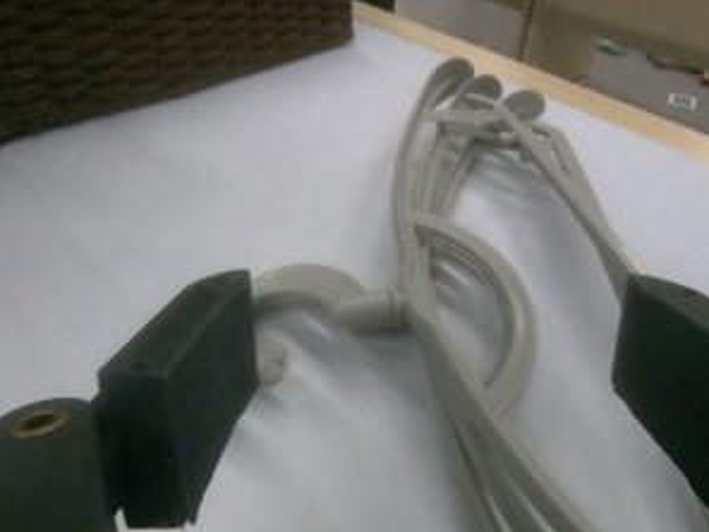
Which is the closer of the two, pixel (257,195) or pixel (417,425)? Tell me briefly.

Pixel (417,425), by the look of it.

quick check: pixel (269,418) or pixel (22,87) closer to cam? Tell me briefly.

Pixel (269,418).

how far apart pixel (374,274) and pixel (271,99)
Tell me briefly.

Close to 20.6 cm.

What distance separates pixel (271,99) from the camera? Tell me briefly.

Roughly 40.9 cm from the viewpoint.

Pixel (468,288) closer than 18 cm to the lens? True or false?

False

please estimate depth for pixel (374,274)
Tell me briefly.

The camera is 27.1 cm from pixel (374,274).

How far is pixel (257,195) located from pixel (269,418)? Tell me briefly.

The distance is about 15.0 cm.

If you measured straight from pixel (468,288) to pixel (22,87) with a ruler, what would you get? Tell me briefly.

30.1 cm

